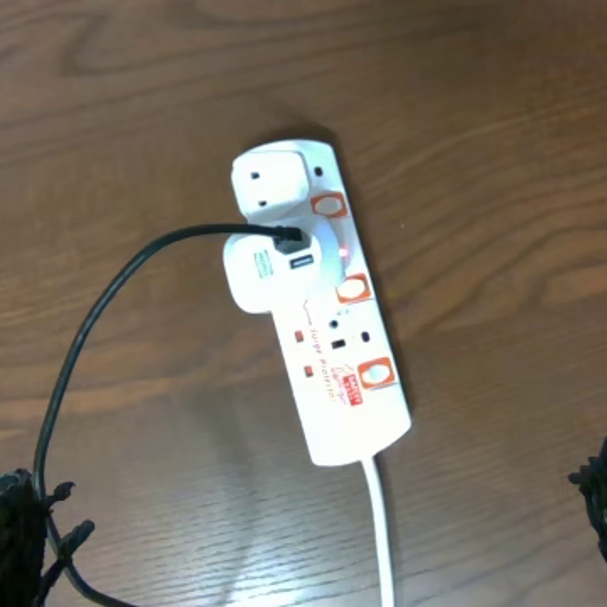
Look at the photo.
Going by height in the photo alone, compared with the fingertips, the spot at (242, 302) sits higher.
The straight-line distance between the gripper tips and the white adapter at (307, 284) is 22.3 cm.
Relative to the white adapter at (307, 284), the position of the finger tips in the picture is lower.
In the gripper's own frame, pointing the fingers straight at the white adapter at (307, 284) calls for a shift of 0.5 cm right and 5.0 cm down.
